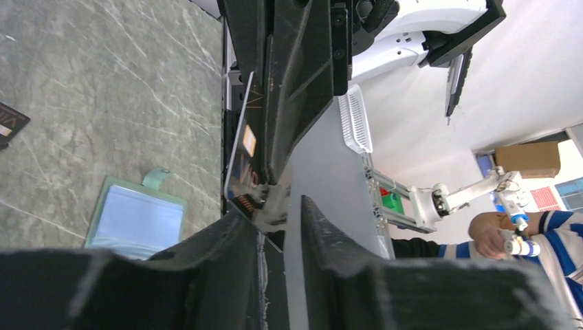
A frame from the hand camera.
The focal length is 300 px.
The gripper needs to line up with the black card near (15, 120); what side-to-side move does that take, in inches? 11.0 in left
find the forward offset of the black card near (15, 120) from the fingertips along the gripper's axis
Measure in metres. about 0.144 m
